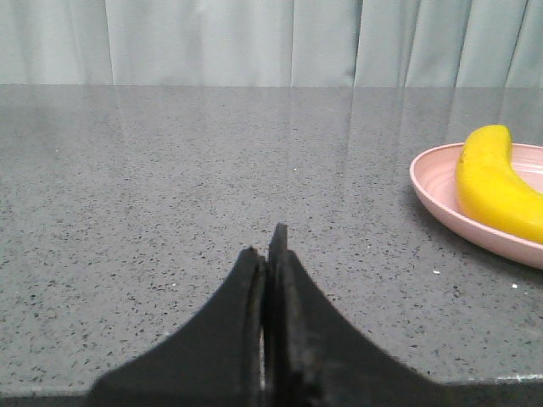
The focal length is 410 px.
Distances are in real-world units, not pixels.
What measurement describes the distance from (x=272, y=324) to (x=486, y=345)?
0.514 ft

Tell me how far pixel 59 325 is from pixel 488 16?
2.597 feet

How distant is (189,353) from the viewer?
0.06 m

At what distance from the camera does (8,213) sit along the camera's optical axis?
315mm

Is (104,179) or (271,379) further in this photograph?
(104,179)

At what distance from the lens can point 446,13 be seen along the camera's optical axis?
726 millimetres

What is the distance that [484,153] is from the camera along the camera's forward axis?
1.039ft

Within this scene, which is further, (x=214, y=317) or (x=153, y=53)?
(x=153, y=53)

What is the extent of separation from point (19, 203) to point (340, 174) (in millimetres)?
272

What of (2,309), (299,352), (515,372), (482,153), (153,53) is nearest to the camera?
(299,352)

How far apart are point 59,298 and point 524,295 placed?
10.22 inches

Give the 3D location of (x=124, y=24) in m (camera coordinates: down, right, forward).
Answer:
(-0.267, -0.246, 0.698)

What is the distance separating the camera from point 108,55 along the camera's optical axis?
721mm

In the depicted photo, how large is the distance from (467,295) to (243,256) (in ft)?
0.59

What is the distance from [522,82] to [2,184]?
2.751 feet

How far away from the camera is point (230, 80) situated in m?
0.75

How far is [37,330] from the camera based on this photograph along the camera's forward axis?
0.684 feet

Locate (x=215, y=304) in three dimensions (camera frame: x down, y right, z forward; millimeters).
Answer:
(23, -11, 80)

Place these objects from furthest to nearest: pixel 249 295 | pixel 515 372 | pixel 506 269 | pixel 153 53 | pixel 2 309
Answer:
1. pixel 153 53
2. pixel 506 269
3. pixel 2 309
4. pixel 515 372
5. pixel 249 295

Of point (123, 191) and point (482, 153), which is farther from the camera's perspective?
point (123, 191)

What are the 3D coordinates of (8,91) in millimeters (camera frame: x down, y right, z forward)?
(-151, -429, 682)

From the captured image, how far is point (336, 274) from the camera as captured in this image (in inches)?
9.99

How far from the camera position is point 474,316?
0.22 meters
